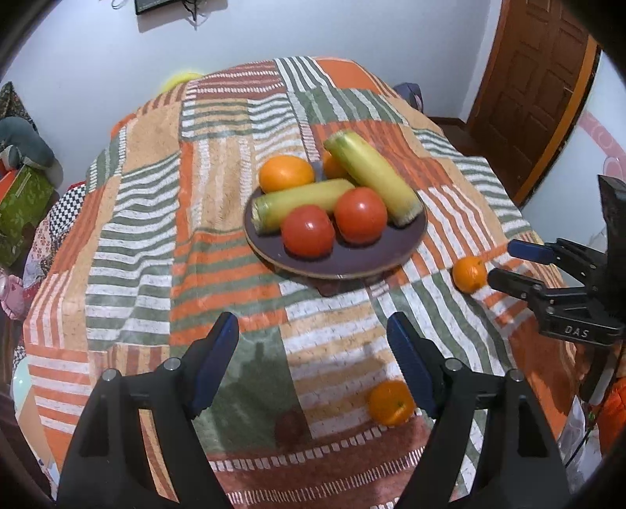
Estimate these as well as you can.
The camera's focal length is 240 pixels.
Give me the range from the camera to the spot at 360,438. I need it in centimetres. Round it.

13cm

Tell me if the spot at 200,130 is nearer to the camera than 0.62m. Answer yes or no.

yes

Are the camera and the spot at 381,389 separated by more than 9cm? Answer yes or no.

yes

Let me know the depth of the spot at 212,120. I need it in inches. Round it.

13in

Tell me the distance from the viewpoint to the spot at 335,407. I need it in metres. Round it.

0.15m

